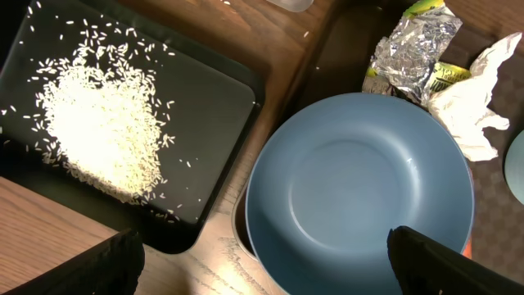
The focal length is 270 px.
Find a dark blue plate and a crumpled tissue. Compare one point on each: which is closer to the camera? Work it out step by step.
Dark blue plate: at (360, 188), depth ≈ 27.8 cm
Crumpled tissue: at (471, 98), depth ≈ 24.7 cm
Compare the depths: 24.7 < 27.8
Closer to the camera: crumpled tissue
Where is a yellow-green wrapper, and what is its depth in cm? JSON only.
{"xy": [446, 75], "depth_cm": 26.0}
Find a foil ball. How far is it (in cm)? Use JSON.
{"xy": [413, 44], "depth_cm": 23.1}
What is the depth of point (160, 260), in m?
0.288
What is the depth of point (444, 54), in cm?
27.2
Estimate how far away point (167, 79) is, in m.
0.270
